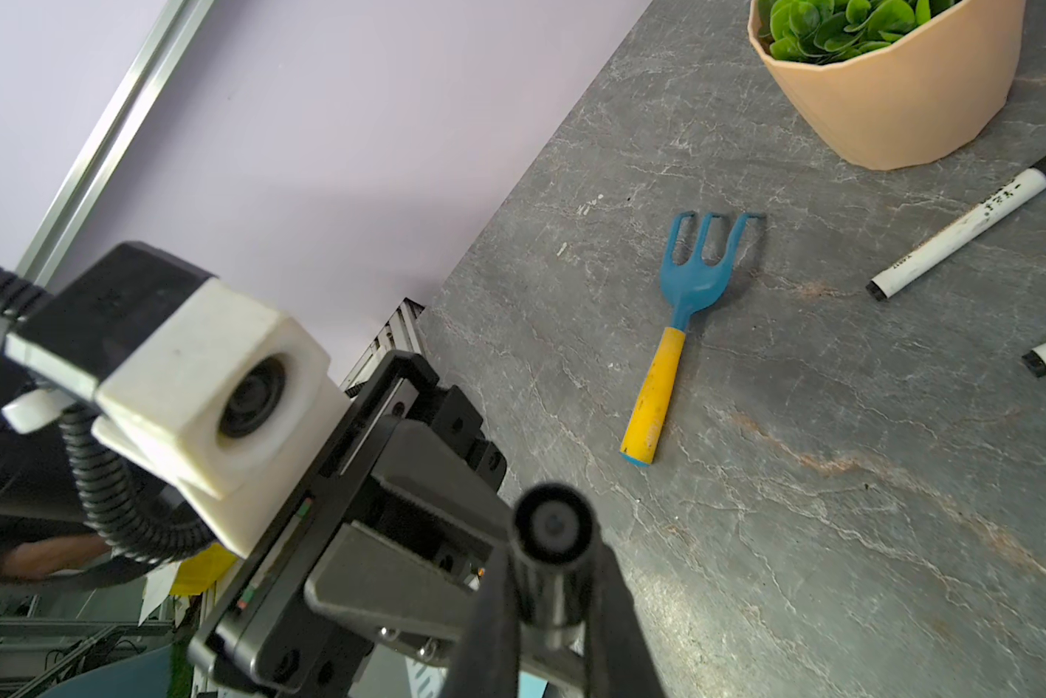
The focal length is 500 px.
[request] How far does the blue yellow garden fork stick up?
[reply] Around 2.3 cm
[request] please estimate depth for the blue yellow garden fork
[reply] Around 39.6 cm
